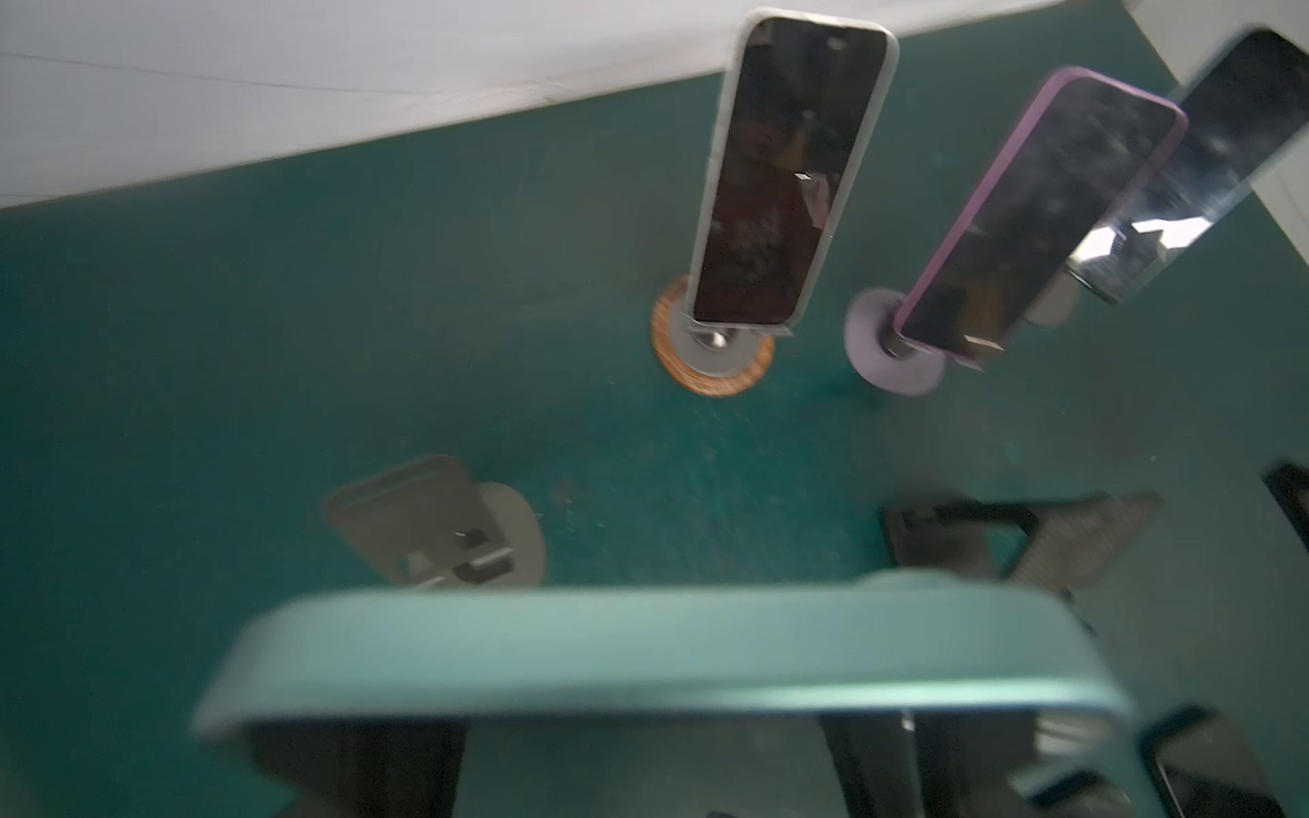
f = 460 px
the pink phone near (1097, 131) width, estimated: 63 mm.
